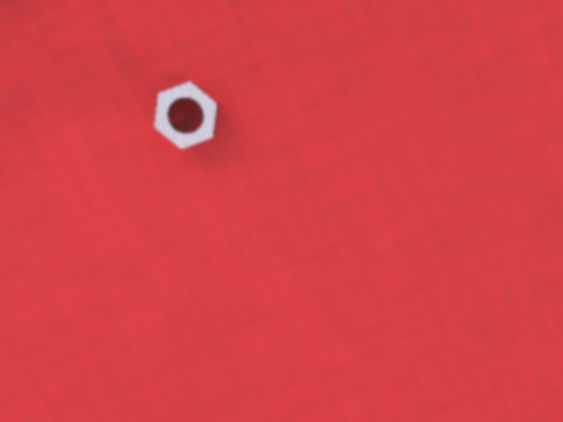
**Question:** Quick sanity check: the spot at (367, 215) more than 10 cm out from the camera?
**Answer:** yes

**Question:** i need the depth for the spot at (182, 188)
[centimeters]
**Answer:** 24.9

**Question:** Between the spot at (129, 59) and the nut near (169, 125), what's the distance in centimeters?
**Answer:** 2.8

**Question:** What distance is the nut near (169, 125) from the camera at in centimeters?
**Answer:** 23.5

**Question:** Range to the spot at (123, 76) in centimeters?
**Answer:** 24.3

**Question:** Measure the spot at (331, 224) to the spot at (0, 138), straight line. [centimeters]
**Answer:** 11.9

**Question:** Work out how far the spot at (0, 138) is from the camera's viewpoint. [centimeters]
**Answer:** 24.7

